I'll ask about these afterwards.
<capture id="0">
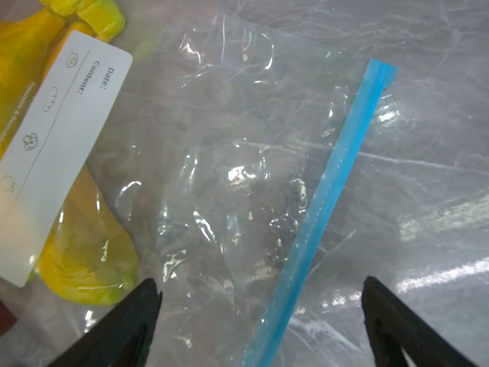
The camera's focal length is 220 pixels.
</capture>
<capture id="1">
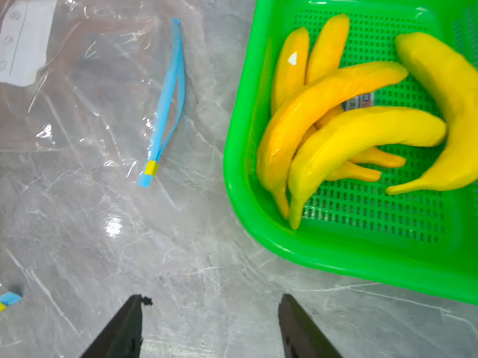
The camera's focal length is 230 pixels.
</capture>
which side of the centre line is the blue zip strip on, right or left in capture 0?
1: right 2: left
1
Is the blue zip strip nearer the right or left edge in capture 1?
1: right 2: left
2
